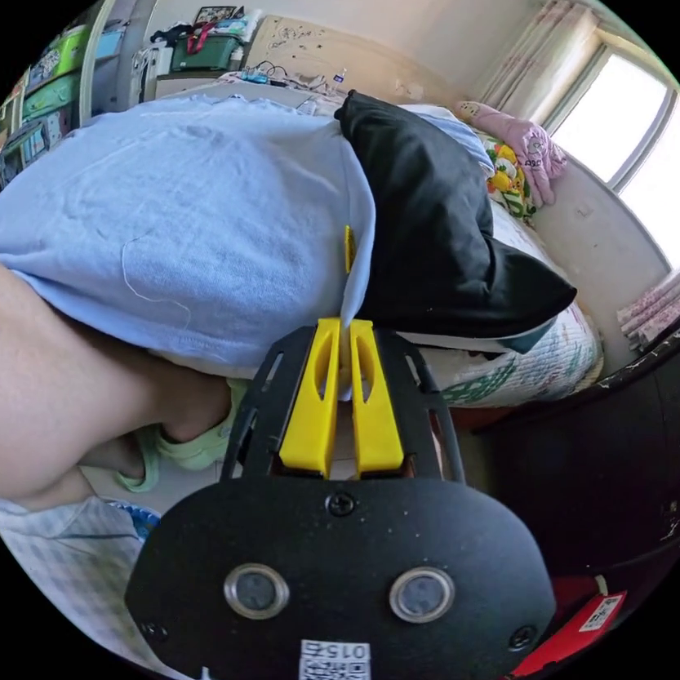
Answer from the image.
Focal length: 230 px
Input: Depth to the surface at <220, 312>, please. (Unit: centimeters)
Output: 24.3 cm.
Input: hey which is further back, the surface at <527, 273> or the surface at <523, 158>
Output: The surface at <523, 158>.
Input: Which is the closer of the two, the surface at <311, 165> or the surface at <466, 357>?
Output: The surface at <311, 165>.
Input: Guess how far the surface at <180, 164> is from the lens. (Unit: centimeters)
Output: 23.6 cm.
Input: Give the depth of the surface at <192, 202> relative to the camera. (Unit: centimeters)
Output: 23.2 cm.
